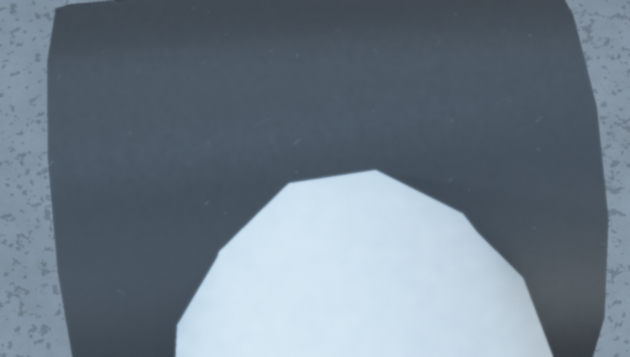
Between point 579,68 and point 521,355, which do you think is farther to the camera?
point 579,68

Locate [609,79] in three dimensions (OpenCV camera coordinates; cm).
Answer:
(21.2, -7.1, 85.0)

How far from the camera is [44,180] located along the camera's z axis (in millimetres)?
810

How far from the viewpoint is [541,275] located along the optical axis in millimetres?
259

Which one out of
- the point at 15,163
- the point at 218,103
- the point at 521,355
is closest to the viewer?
the point at 521,355

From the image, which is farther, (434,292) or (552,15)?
(552,15)

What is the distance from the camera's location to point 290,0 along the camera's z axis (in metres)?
0.278

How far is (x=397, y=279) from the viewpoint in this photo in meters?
0.231

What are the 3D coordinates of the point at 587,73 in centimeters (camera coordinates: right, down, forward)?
(6.0, -2.3, 25.9)

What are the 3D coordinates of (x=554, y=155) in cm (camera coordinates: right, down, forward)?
(5.2, -0.5, 25.5)

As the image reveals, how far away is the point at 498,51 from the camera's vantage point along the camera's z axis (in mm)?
262

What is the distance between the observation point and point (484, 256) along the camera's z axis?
24.7cm

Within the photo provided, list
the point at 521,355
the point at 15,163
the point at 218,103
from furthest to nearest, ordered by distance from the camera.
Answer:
the point at 15,163 → the point at 218,103 → the point at 521,355

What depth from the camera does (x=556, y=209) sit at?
25.4 centimetres

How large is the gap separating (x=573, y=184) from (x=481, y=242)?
0.94 inches

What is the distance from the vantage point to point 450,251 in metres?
0.243

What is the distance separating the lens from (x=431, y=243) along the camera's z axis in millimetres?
242

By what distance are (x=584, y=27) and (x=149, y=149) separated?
672 mm

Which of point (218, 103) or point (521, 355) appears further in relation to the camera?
point (218, 103)

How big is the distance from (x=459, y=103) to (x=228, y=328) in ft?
0.228

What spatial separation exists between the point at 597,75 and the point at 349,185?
638mm

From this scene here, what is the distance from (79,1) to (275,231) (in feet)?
2.209
